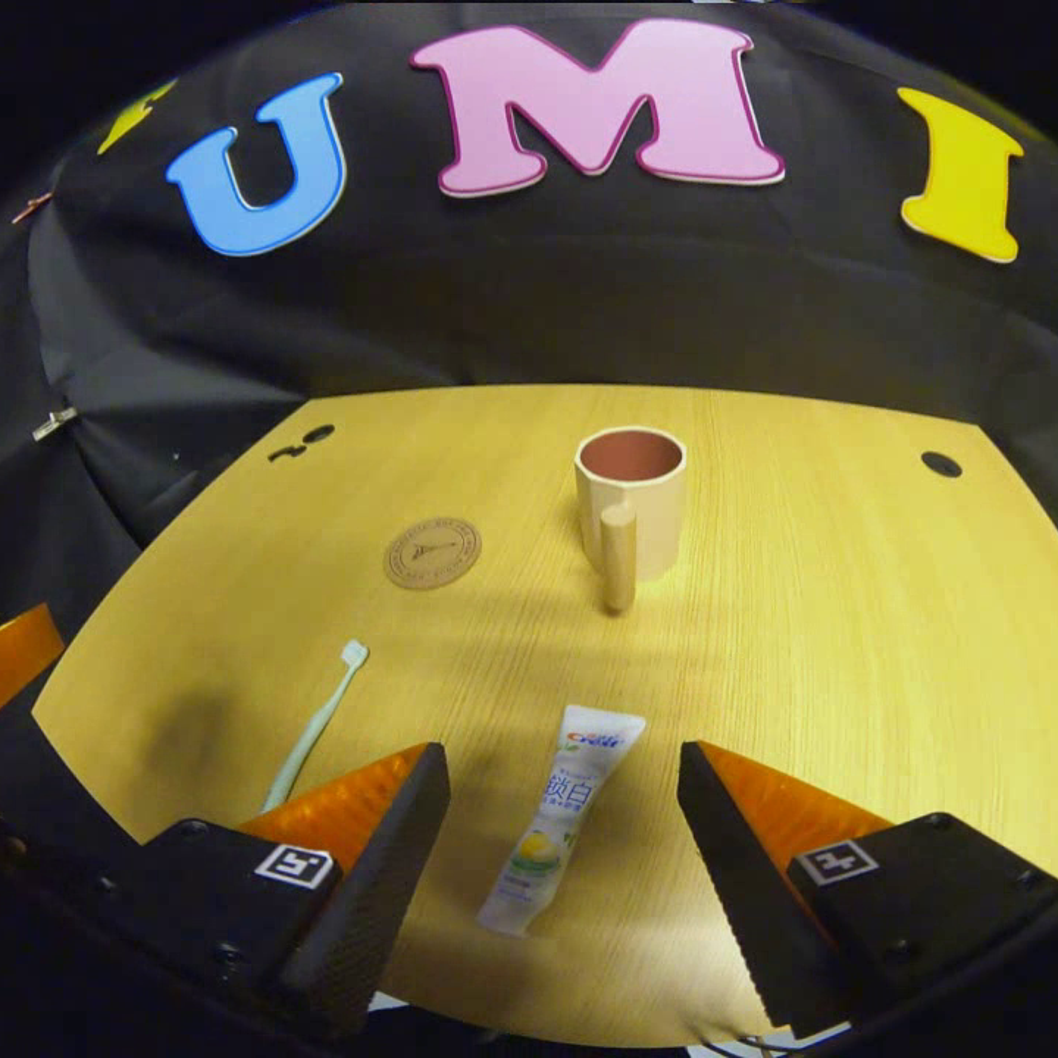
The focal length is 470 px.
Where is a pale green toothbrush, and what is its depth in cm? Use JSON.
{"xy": [319, 720], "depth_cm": 29.4}
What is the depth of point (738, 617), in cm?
32.8
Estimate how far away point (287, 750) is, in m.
0.28
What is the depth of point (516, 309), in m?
0.54
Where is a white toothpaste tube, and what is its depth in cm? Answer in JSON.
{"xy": [557, 839], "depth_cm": 21.6}
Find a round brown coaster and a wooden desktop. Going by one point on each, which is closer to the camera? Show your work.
Round brown coaster: pixel (432, 551), depth ≈ 43.0 cm
Wooden desktop: pixel (867, 648), depth ≈ 28.4 cm
Depths: 28.4 < 43.0
Answer: wooden desktop
